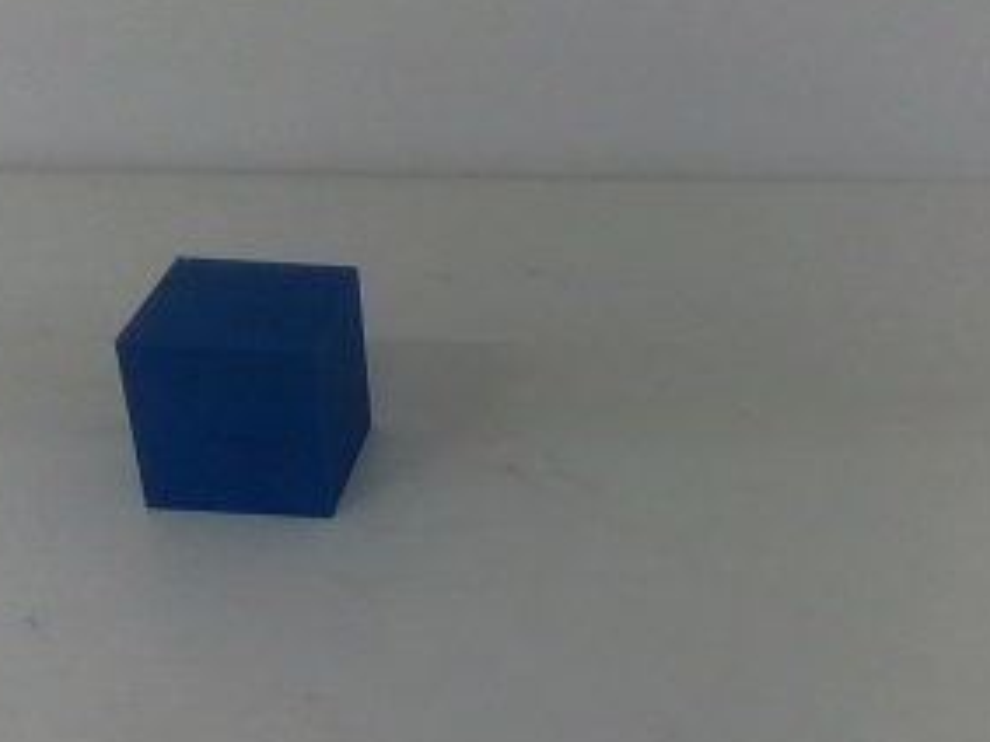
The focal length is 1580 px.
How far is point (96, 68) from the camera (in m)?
0.62
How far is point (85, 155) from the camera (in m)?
0.64
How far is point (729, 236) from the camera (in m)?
0.59
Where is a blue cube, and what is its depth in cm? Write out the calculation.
Position in the image: (243, 337)
Opposite edges: (237, 508), (248, 264)
Size in pixels = sqrt((248 - 237)**2 + (508 - 264)**2) = 244 px
True size ~ 6.6 cm
Distance from the camera = focal length * true size / size in pixels = 1580 * 6.6 / 244 = 42.7 cm
